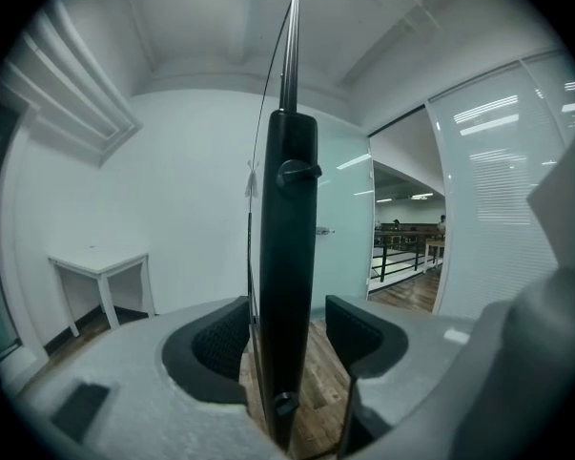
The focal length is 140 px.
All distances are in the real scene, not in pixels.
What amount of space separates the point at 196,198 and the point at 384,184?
10.315 feet

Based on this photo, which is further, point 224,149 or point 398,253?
point 398,253

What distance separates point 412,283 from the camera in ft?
7.093

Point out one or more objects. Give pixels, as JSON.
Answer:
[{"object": "knob", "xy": [299, 170]}, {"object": "stand", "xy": [287, 272]}]

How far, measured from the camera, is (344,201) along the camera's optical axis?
61.14 inches

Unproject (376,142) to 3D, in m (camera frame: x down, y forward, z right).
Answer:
(-1.485, 1.984, 1.503)

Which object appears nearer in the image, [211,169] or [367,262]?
[211,169]

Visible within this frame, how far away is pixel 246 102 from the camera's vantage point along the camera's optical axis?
4.042ft

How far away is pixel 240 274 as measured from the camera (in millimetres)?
1306

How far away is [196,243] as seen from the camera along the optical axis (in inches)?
46.98

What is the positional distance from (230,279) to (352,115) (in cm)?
276.8

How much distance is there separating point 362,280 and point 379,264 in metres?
0.921

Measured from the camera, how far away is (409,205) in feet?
8.919

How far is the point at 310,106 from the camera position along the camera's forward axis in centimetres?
154.8

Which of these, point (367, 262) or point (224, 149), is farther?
point (367, 262)

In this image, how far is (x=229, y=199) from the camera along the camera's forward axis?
1255mm

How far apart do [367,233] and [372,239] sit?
122 millimetres

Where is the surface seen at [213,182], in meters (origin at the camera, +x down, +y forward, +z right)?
(-0.433, 1.208, -0.685)
